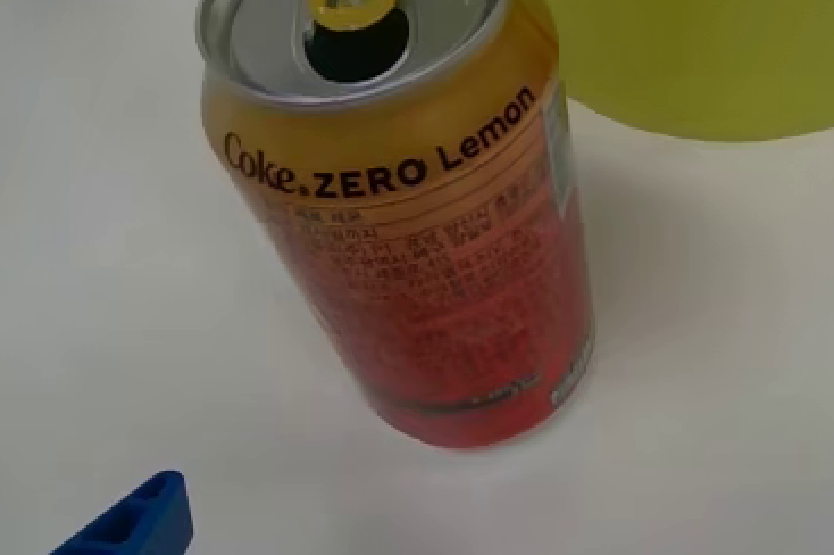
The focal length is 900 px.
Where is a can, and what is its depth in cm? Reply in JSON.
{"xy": [394, 110], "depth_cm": 13.8}
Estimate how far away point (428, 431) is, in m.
0.217
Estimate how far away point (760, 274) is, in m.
0.248
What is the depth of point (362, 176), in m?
0.141
